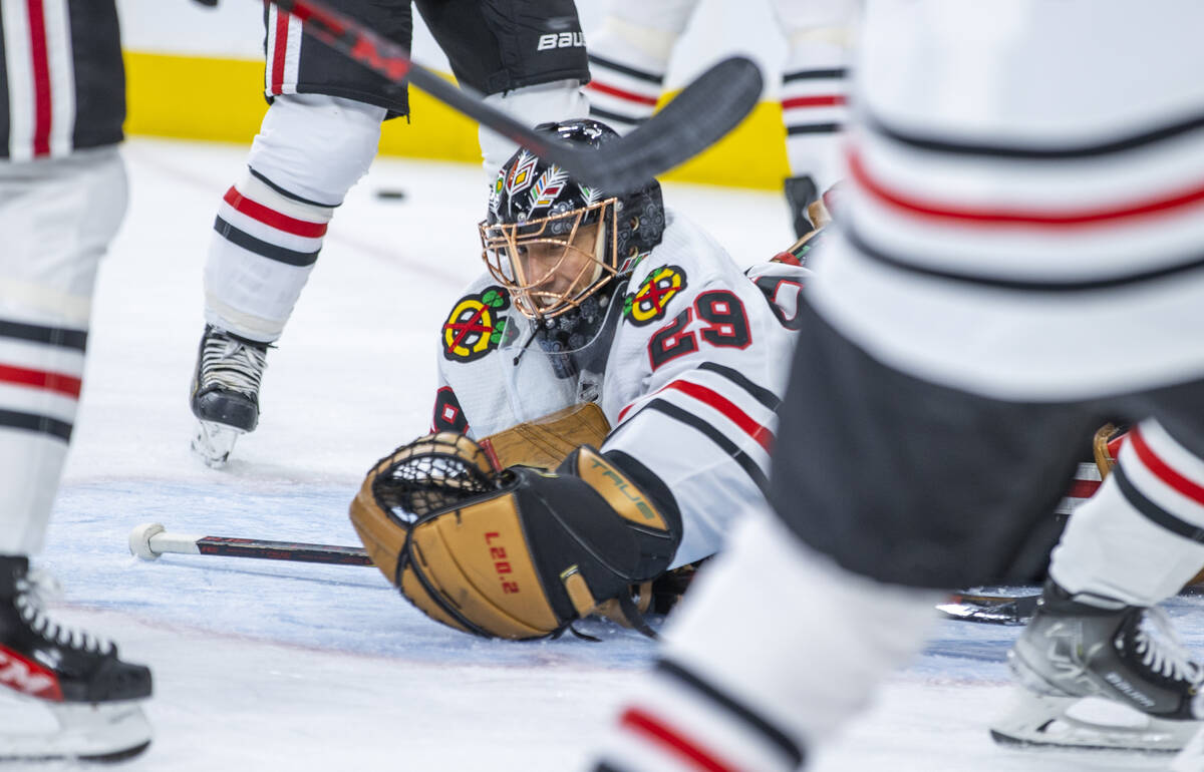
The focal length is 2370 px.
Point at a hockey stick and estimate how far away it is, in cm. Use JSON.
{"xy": [239, 547], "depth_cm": 318.3}
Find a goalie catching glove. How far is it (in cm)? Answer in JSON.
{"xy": [512, 535], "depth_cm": 285.7}
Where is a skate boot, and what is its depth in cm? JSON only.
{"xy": [225, 392], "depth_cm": 383.6}
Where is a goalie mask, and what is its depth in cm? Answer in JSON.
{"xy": [565, 233], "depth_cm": 319.0}
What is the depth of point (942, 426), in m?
1.860
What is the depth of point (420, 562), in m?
2.908
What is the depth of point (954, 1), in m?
1.857
